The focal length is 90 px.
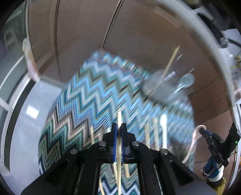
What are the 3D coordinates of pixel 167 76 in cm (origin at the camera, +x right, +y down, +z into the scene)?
(16.0, -8.0, 27.1)

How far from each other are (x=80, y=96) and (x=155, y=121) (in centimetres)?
24.6

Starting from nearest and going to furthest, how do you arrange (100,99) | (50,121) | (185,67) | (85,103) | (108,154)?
(108,154)
(50,121)
(85,103)
(100,99)
(185,67)

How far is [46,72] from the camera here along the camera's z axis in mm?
520

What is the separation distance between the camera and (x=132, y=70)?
0.359m

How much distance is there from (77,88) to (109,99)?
0.098 metres

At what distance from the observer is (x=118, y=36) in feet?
0.930

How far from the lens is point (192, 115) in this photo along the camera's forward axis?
0.401 meters

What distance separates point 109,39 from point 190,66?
36.3 centimetres

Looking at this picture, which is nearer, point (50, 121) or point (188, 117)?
point (50, 121)

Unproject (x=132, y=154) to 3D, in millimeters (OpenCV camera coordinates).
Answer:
(11, 46, 68)

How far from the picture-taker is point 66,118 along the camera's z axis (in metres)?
0.191

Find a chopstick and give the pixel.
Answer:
(119,120)

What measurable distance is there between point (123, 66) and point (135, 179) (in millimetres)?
388

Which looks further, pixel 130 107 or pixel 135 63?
pixel 135 63

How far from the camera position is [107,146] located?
0.076 meters

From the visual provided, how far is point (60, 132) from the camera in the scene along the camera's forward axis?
0.171 meters

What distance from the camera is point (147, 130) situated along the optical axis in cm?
26.1
